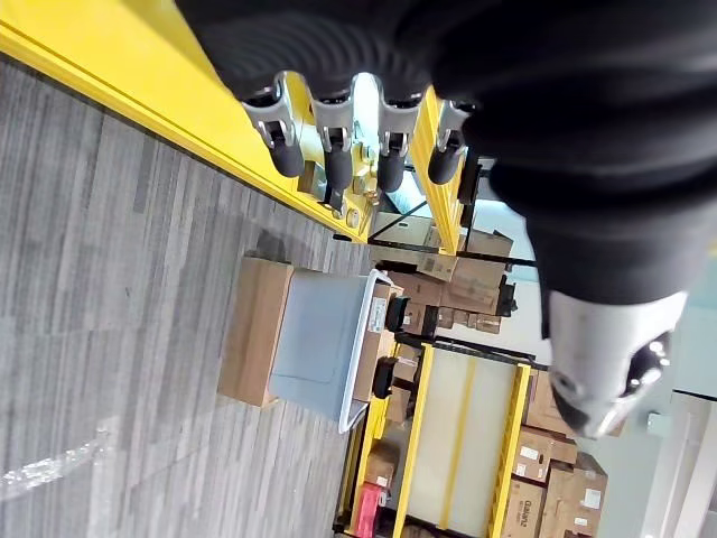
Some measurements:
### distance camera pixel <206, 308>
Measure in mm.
1218 mm

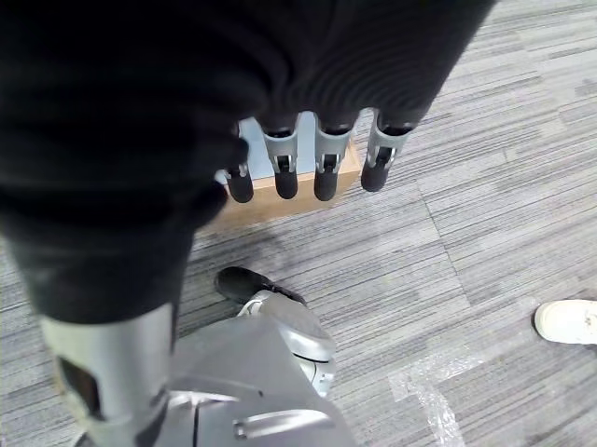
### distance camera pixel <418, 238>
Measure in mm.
626 mm

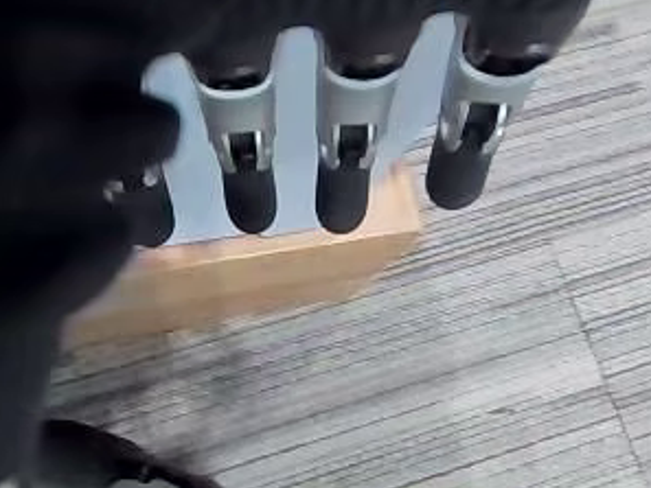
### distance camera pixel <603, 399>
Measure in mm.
650 mm

